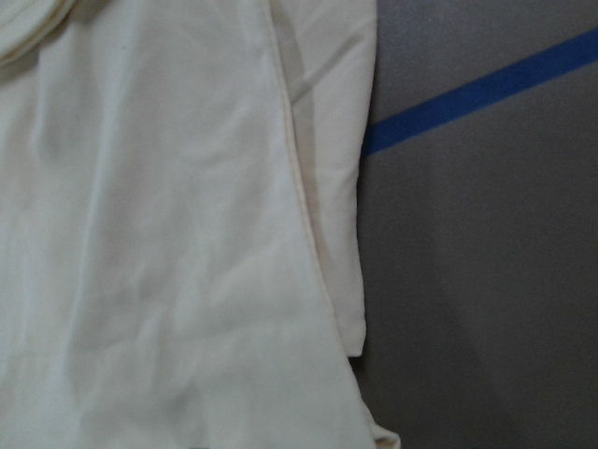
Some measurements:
Work out whether pixel (9, 253) or pixel (564, 214) is the more distant one. Pixel (9, 253).
Measure pixel (9, 253) to pixel (219, 47), straight line. Roughly is fine. About 128 millimeters.
Say the depth of pixel (227, 365). Roughly is fine. About 160 millimeters.
From the camera, how far is pixel (349, 209)? Roughly is fine. About 154 millimeters.
Looking at this photo, what's the depth of pixel (147, 108)? Roughly is fine. About 162 millimeters.
pixel (219, 47) further than 100 millimeters from cam Yes.
Find the depth of pixel (39, 391). Roughly is fine. About 179 millimeters.
